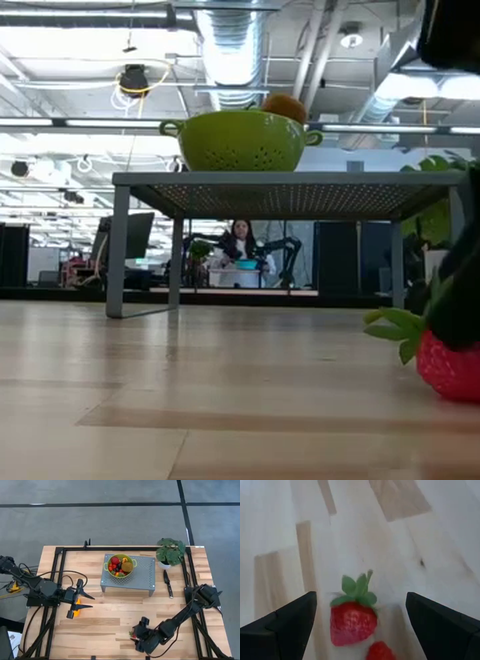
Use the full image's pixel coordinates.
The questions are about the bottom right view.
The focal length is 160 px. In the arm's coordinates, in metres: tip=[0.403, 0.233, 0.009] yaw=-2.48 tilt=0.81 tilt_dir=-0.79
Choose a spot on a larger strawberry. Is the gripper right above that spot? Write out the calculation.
Larger strawberry: pixel (354, 621)
Where the gripper would land: (363, 598)
Error right in the image ≈ -0.006 m
Error up in the image ≈ -0.016 m
Image right, in the arm's axes = (cos(yaw), sin(yaw)) = (cos(-2.48), sin(-2.48)) = (-0.789, -0.614)
Image up, in the arm's axes = (-sin(yaw), cos(yaw)) = (0.614, -0.789)
Move = error right × image right + error up × image up = -0.006 × (-0.789, -0.614) + (-0.016) × (0.614, -0.789) = (-0.005, 0.016) m
New position = tip + move = (0.403, 0.233) + (-0.005, 0.016) = (0.398, 0.249) m
Length of the move = √((-0.005)² + 0.016²) = 0.017 m
Lined up (within 0.02 m)? 0.017 < 0.02, so yes
